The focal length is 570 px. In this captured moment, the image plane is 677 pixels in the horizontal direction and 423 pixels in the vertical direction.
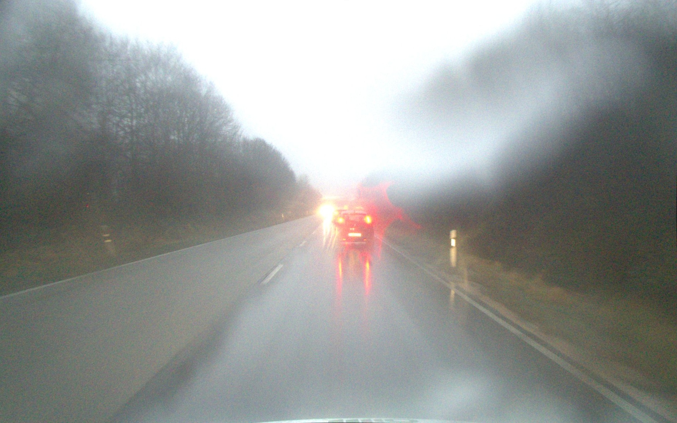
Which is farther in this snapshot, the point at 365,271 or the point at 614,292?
the point at 365,271

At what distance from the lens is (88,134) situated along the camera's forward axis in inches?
896

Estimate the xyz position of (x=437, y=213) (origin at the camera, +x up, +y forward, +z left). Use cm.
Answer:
(-13, 1545, -254)

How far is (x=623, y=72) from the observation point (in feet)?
58.3

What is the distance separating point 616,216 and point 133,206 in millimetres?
19955

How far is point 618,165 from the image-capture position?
49.0 feet

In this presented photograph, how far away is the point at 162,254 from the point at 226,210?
100 ft

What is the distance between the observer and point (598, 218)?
15.6m

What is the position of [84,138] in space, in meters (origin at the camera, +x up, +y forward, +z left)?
(2.69, 23.01, 10.51)

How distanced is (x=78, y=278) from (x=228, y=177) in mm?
40776

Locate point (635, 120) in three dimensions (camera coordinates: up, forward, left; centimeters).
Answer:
(299, 2036, -1042)

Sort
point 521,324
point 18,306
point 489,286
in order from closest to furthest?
point 521,324 < point 18,306 < point 489,286

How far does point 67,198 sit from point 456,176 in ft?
75.9

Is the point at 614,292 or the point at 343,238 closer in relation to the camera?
the point at 614,292

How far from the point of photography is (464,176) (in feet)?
120

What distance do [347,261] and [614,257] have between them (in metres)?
10.7

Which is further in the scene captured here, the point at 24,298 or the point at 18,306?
the point at 24,298

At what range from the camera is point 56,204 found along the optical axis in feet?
67.0

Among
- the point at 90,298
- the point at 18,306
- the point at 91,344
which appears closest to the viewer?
the point at 91,344

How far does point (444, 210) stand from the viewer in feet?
51.0

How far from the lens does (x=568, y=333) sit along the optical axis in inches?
285

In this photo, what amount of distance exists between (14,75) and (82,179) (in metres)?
5.74

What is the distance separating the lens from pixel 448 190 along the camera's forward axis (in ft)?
131
